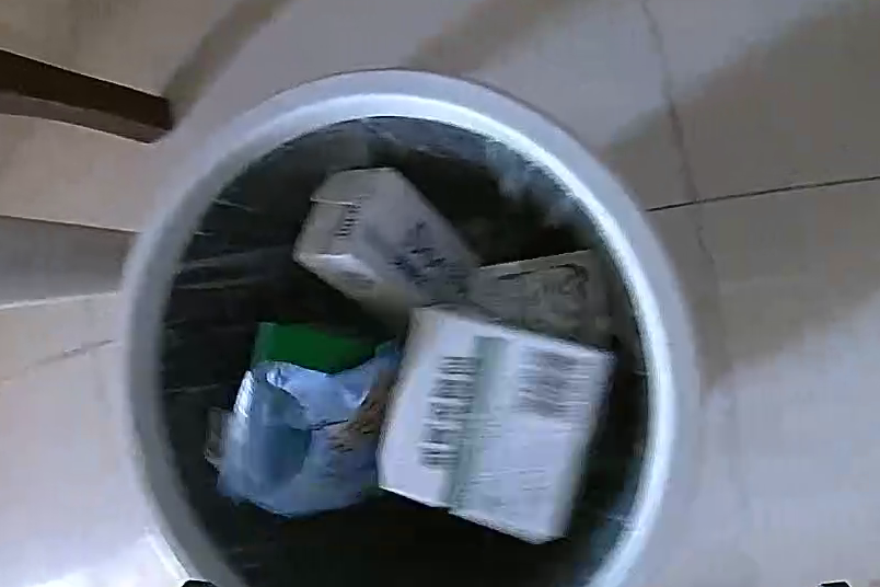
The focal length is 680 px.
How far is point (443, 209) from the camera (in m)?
0.311
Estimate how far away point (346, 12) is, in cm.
47.8
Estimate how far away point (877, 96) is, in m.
0.399
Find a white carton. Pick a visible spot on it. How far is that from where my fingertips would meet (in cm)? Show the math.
Where the fingertips would meet: pixel (513, 580), depth ≈ 12.9 cm
White carton: pixel (498, 418), depth ≈ 22.9 cm
Ahead = object depth - fingertip depth = 22.9 - 12.9 = 10.0 cm
Right of the fingertips ≈ -0.4 cm
Down from the fingertips ≈ -2.8 cm
Distance = sqrt(ahead^2 + right^2 + down^2) = sqrt(10.0^2 + (-0.4)^2 + (-2.8)^2) = 10.4 cm
